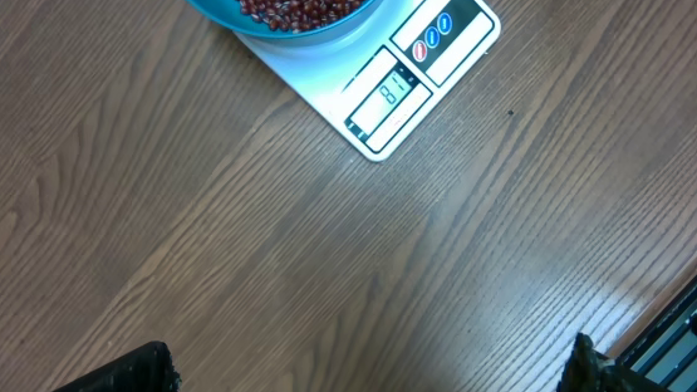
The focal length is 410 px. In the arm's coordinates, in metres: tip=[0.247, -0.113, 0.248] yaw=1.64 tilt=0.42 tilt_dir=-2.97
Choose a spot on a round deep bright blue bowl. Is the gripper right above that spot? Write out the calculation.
Round deep bright blue bowl: pixel (215, 11)
Going straight down, the gripper lands at: (387, 249)
Offset right in the picture ≈ -0.112 m
Offset up in the picture ≈ 0.163 m
Picture right, in the arm's axes = (cos(yaw), sin(yaw)) = (cos(1.64), sin(1.64)) = (-0.069, 0.998)
Picture up, in the arm's axes = (-sin(yaw), cos(yaw)) = (-0.998, -0.069)
Move = offset right × picture right + offset up × picture up = -0.112 × (-0.069, 0.998) + 0.163 × (-0.998, -0.069) = (-0.155, -0.123) m
Target = tip + move = (0.247, -0.113) + (-0.155, -0.123) = (0.092, -0.236) m
Distance to move = √((-0.155)² + (-0.123)²) = 0.198 m
Lined up (within 0.02 m)? 0.198 ≥ 0.02, so no
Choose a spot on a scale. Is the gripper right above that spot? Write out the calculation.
Scale: pixel (374, 69)
Going straight down, the gripper lands at: (387, 249)
Offset right in the picture ≈ -0.011 m
Offset up in the picture ≈ 0.146 m
Picture right, in the arm's axes = (cos(yaw), sin(yaw)) = (cos(1.64), sin(1.64)) = (-0.069, 0.998)
Picture up, in the arm's axes = (-sin(yaw), cos(yaw)) = (-0.998, -0.069)
Move = offset right × picture right + offset up × picture up = -0.011 × (-0.069, 0.998) + 0.146 × (-0.998, -0.069) = (-0.145, -0.021) m
Target = tip + move = (0.247, -0.113) + (-0.145, -0.021) = (0.102, -0.134) m
Distance to move = √((-0.145)² + (-0.021)²) = 0.147 m
Lined up (within 0.02 m)? 0.147 ≥ 0.02, so no
